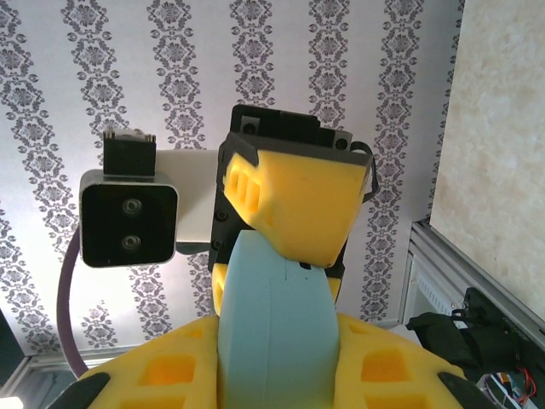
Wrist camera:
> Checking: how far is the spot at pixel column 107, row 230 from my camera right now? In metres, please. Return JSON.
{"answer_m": 0.150}
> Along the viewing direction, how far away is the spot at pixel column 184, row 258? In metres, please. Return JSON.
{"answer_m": 0.744}
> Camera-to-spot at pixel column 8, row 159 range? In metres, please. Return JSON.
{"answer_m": 0.625}
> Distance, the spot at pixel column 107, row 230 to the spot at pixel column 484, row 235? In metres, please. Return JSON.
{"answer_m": 0.554}
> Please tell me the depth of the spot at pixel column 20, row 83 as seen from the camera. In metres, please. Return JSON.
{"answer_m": 0.576}
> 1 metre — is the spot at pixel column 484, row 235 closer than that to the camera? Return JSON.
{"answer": true}
